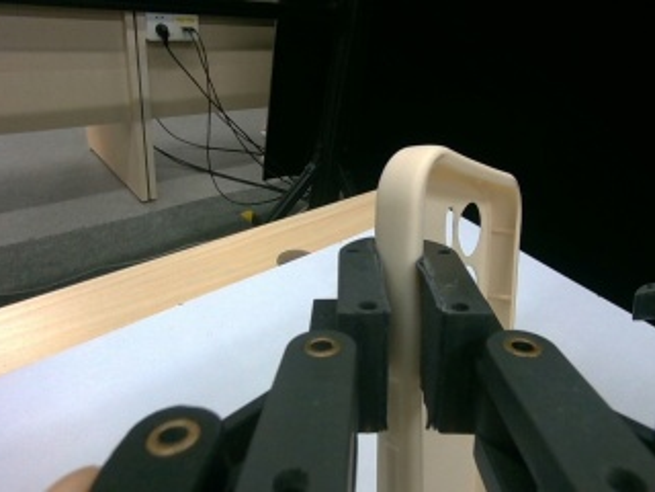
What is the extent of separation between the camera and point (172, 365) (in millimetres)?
358

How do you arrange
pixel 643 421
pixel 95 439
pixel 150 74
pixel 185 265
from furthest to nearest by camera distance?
pixel 150 74 → pixel 185 265 → pixel 643 421 → pixel 95 439

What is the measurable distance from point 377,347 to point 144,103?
1676 mm

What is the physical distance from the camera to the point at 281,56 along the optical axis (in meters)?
1.390

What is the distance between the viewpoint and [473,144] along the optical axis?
1.149 m

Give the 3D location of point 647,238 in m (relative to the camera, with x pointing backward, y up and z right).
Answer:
(-0.879, 0.015, 0.671)

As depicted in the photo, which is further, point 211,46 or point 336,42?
point 211,46

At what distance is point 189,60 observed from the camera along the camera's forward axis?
5.040 ft

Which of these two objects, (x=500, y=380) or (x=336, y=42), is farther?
(x=336, y=42)

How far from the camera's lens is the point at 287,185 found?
1.914 metres

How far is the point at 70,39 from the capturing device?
134.9 cm

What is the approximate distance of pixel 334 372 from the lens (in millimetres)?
65

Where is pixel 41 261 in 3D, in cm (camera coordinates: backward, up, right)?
(-142.8, -4.7, -87.9)

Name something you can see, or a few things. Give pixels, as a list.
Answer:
- case (449, 201)

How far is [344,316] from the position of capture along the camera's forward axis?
7.8 cm

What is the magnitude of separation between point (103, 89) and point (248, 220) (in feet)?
2.106

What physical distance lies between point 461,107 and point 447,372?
1.184 meters

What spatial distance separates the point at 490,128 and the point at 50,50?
1266mm
